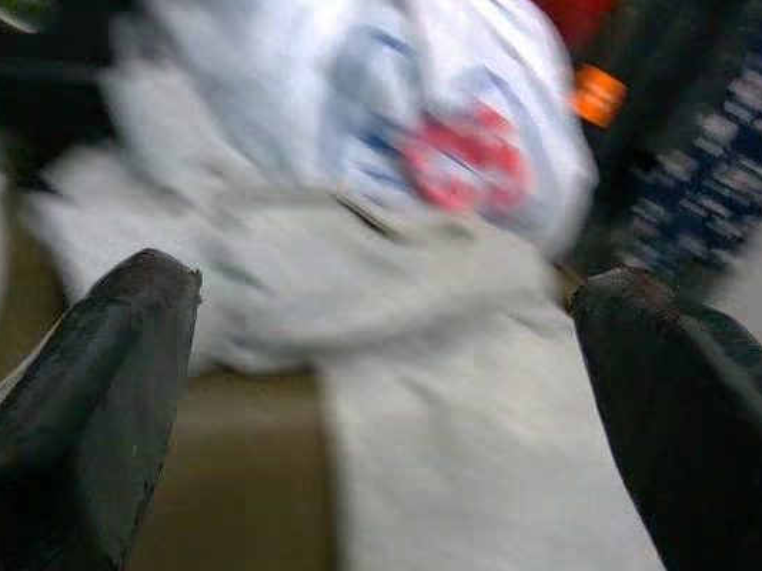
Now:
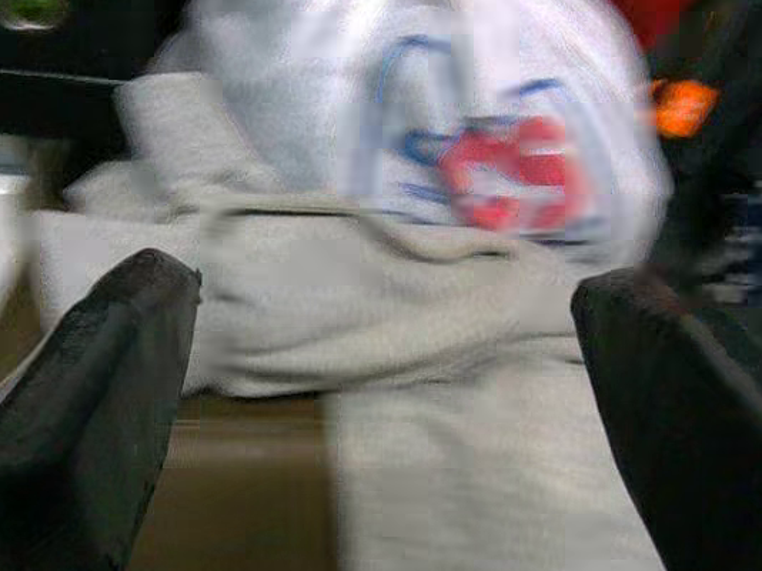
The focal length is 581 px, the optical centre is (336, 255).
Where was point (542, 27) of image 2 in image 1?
[486, 27]
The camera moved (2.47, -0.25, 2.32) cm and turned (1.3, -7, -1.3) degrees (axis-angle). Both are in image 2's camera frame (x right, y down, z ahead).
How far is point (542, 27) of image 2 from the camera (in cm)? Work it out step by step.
Same point in image 1: (486, 27)
Lens distortion: small
With the camera's turn undone = (486, 27) rotated by (-1.3, 7, 1.3) degrees = (568, 38)
Shift in x = 568 - 542 = 26 px
Pixels from centre = 568 - 336 = 232 px
Depth = (focal length * move right - pixels from centre * move ahead) / shift = (581 * 2.47 - 232 * 2.32) / 26 = (1435.07 - 538.24) / 26 = 896.83 / 26 = 34.5 cm
